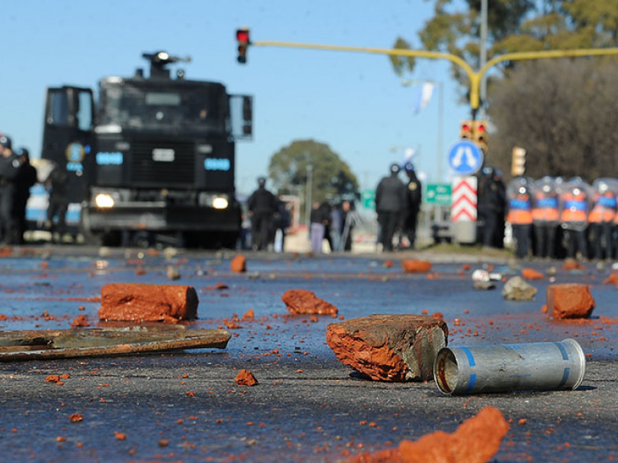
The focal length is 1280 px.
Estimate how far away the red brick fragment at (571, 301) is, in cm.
998.4
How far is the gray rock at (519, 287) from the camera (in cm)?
1216.4
